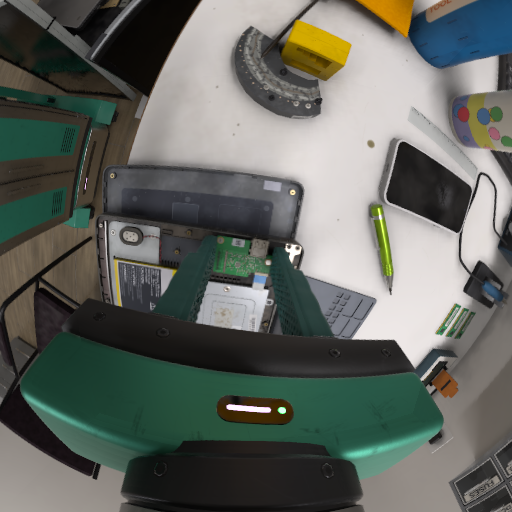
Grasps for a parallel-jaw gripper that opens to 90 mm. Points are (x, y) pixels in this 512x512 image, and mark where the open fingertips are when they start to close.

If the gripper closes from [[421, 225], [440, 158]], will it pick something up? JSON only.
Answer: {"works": true}

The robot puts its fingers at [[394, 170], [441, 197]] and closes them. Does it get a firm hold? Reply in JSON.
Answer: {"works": false, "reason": "too_narrow"}

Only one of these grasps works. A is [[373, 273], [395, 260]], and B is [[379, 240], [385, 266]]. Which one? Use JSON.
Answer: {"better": "A", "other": "too_narrow"}

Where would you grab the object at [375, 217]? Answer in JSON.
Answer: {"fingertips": [[369, 260], [395, 247]]}

